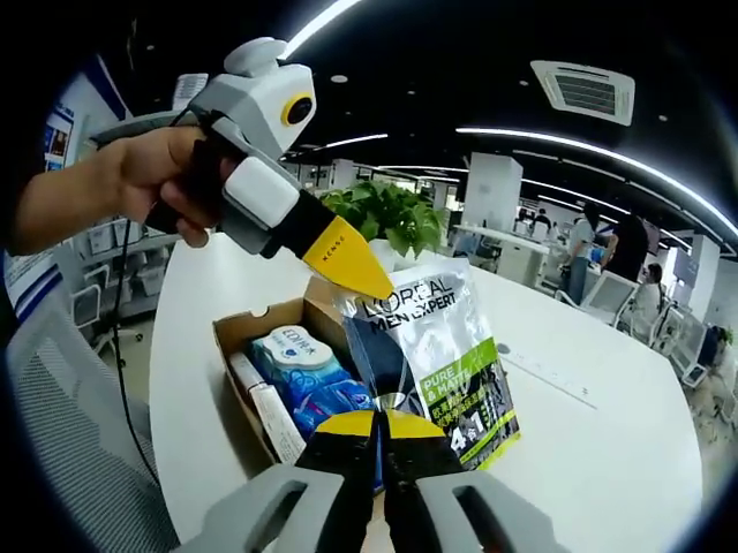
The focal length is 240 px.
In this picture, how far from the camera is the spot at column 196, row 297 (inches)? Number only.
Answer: 19.5
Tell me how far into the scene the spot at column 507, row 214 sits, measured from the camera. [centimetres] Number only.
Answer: 476.7
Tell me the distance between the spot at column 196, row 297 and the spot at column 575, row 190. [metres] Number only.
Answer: 7.001
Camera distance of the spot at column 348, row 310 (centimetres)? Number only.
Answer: 11.8
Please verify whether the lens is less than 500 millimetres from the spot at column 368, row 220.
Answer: No
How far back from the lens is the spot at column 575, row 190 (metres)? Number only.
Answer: 4.171
